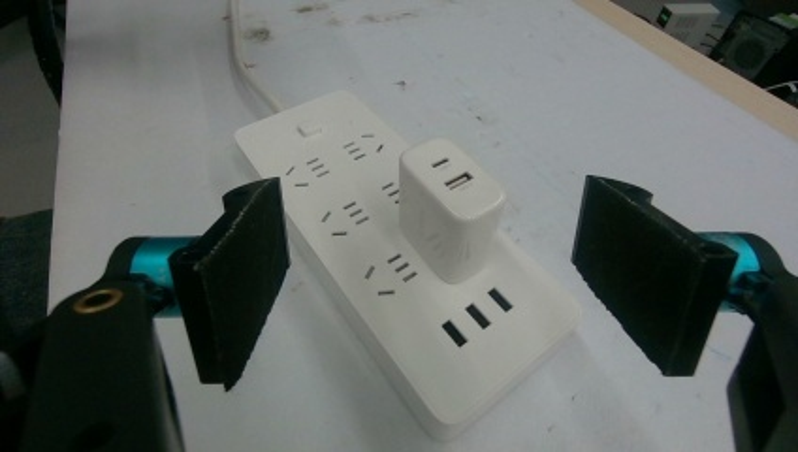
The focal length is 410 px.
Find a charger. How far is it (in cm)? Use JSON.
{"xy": [450, 206], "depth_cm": 16.0}
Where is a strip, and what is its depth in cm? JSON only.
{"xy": [339, 202], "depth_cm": 22.4}
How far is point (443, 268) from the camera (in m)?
0.188
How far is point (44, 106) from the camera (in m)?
1.411
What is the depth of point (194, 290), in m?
0.073
